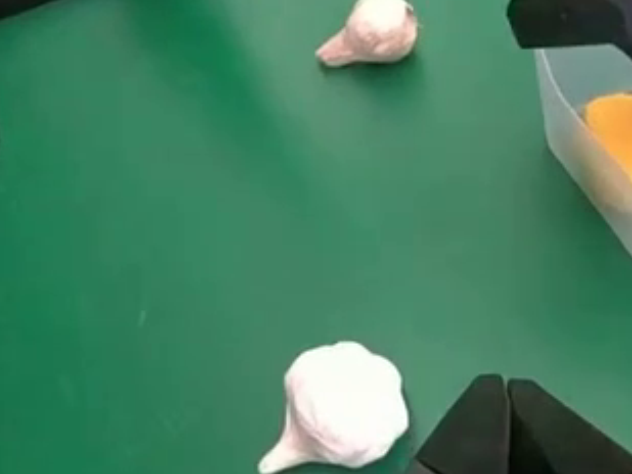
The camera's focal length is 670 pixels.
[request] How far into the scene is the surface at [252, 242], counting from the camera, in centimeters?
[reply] 39.4 cm
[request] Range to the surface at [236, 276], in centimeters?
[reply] 38.2 cm
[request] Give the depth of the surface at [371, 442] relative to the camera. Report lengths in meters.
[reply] 0.272 m
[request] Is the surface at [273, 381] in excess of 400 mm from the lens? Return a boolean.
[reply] false
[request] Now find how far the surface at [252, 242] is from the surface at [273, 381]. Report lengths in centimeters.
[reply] 8.9 cm
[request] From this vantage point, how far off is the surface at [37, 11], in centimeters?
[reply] 59.0 cm
